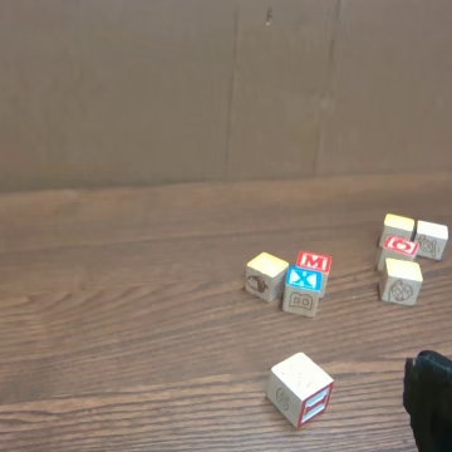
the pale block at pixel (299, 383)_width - 0.044 metres
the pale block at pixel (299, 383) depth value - 0.267 metres
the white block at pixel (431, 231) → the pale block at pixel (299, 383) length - 0.278 metres
